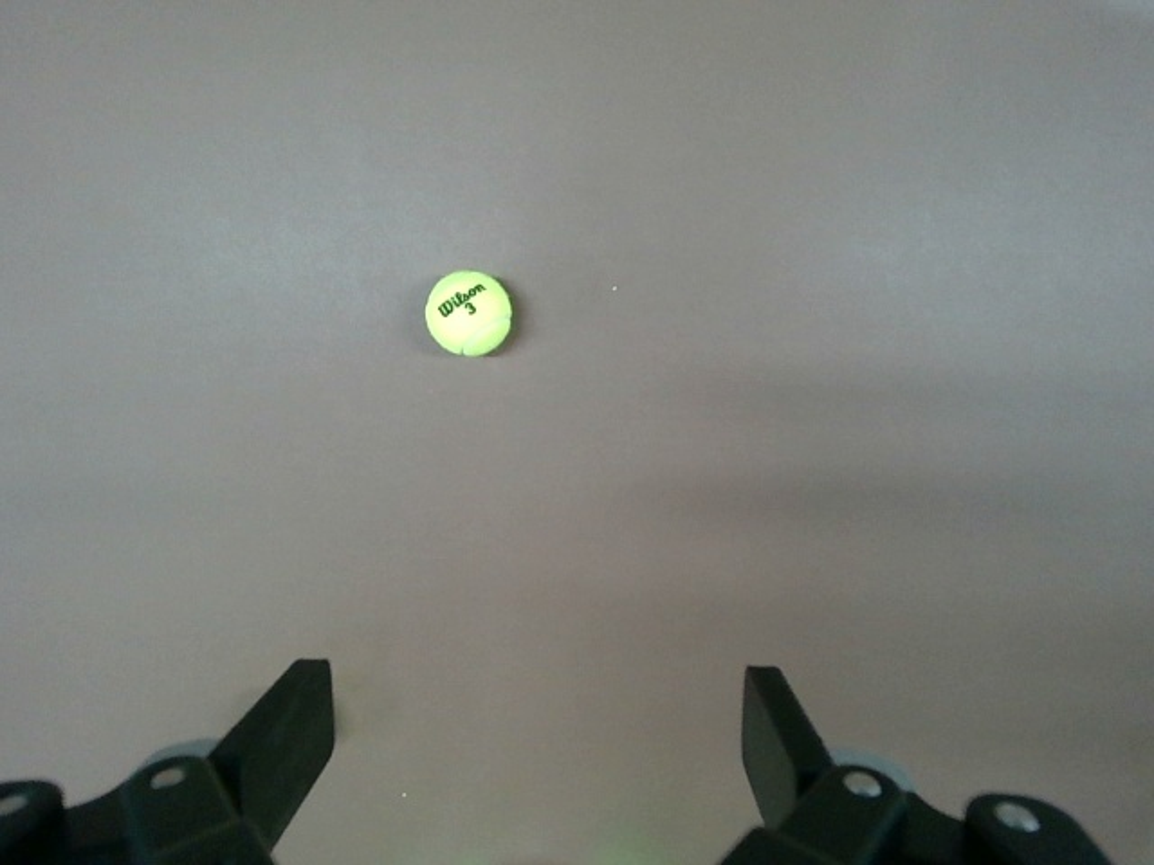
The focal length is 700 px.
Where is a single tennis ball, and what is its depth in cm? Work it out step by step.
Location: (471, 314)
Edge pixels: (427, 305), (512, 322)
Apparent size = sqrt((512 - 427)^2 + (322 - 305)^2) = 87 px
True size ≈ 6.8 cm
Distance from the camera = focal length * true size / apparent size = 700 * 6.8 / 87 = 54.7 cm
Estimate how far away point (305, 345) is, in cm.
61.0
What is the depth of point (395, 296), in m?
0.602
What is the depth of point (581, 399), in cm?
61.9
